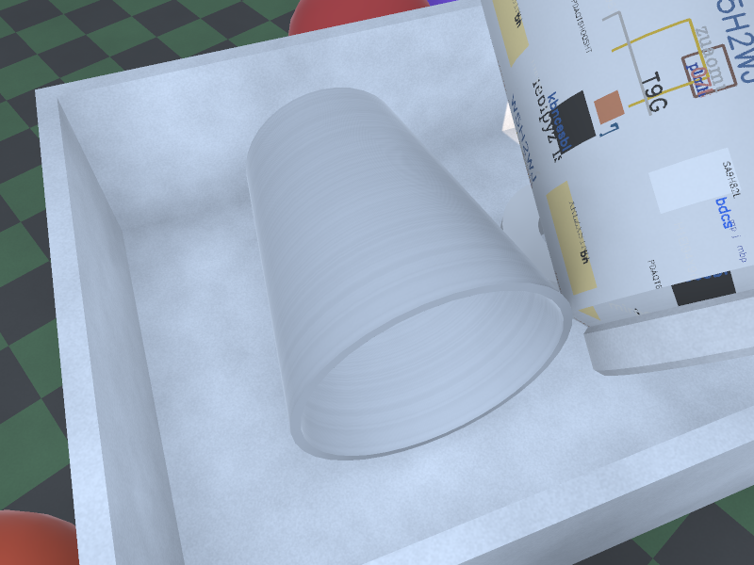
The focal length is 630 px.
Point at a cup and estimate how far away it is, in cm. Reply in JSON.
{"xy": [378, 266], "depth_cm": 16.2}
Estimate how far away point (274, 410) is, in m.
0.23
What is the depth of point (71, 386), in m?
0.16
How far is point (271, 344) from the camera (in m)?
0.25
